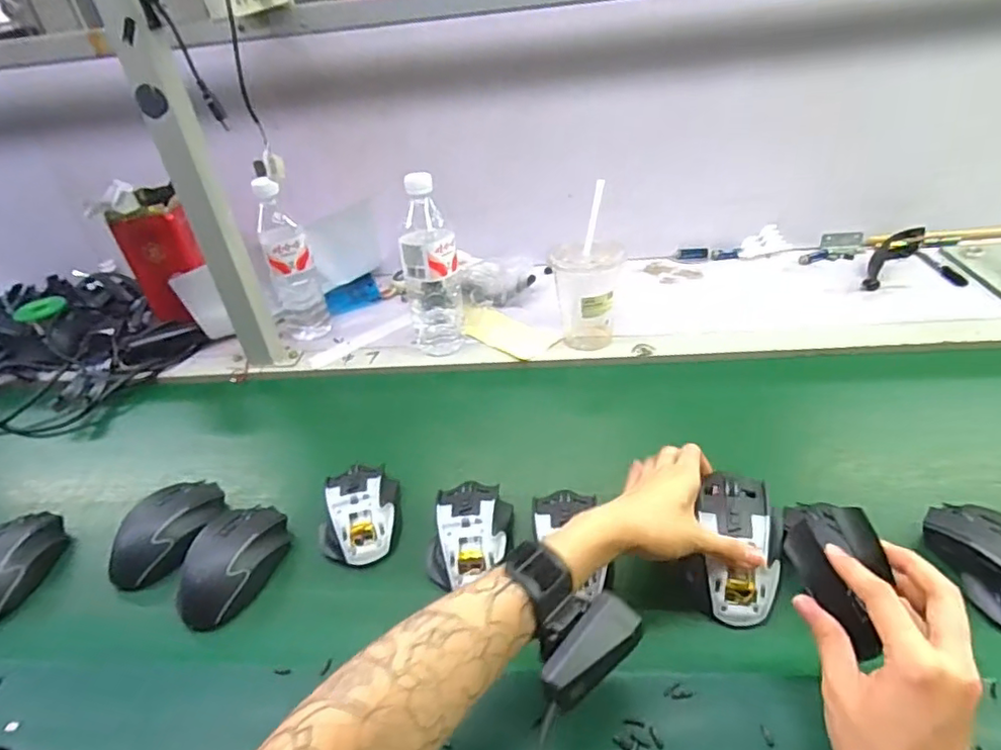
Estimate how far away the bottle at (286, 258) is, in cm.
82.2
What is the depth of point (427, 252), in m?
0.727
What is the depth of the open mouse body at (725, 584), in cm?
46.4
